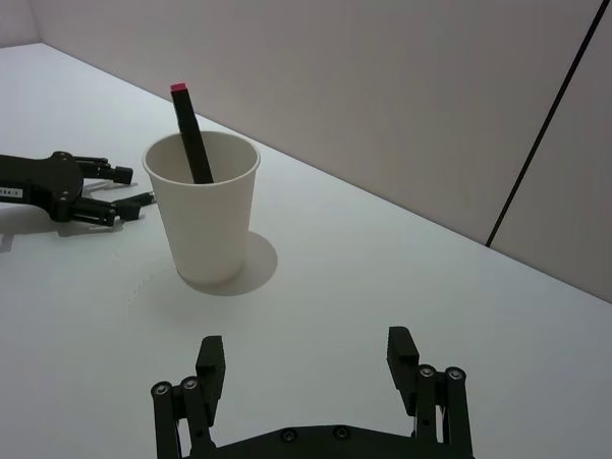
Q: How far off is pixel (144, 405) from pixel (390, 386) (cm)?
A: Roughly 18.0 cm.
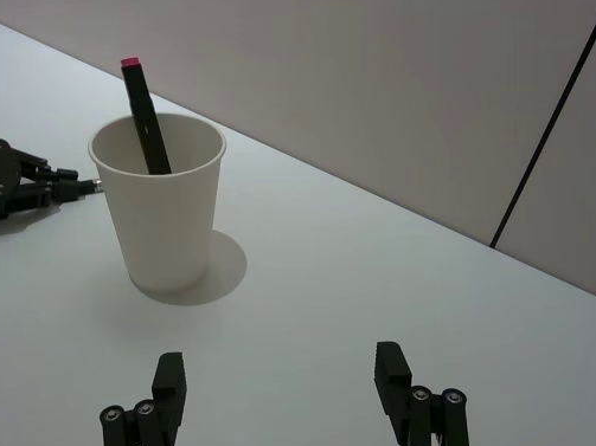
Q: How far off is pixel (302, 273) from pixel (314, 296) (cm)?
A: Roughly 2.6 cm.
